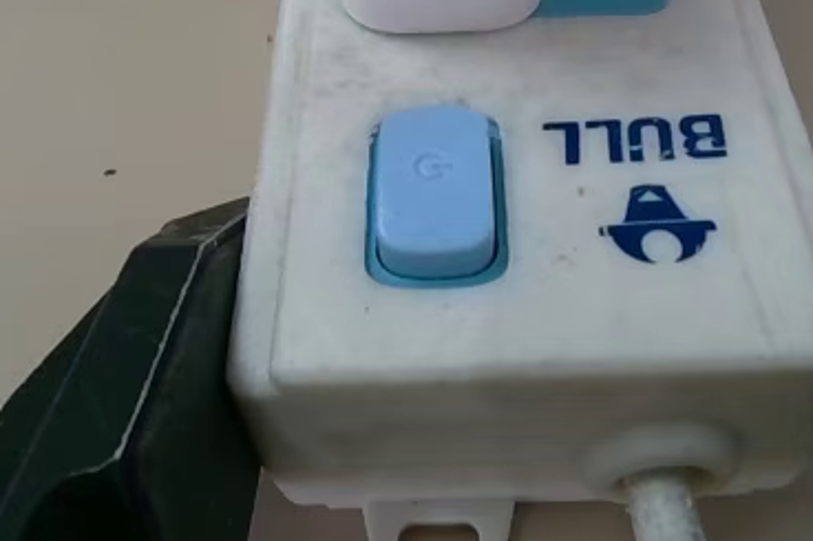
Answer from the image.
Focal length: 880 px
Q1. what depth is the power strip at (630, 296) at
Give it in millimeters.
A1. ~74 millimeters

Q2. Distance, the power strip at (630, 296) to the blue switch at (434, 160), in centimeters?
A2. ~2.2 centimeters

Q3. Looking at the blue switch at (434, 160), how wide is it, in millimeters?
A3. ~11 millimeters

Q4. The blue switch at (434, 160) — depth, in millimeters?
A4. ~82 millimeters

